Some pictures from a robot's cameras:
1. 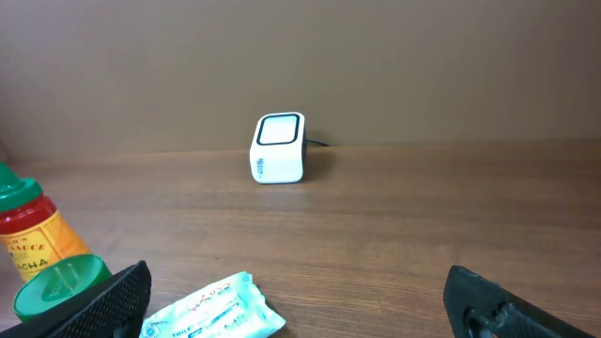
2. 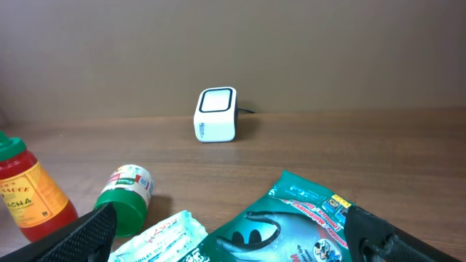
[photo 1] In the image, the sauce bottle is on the left.
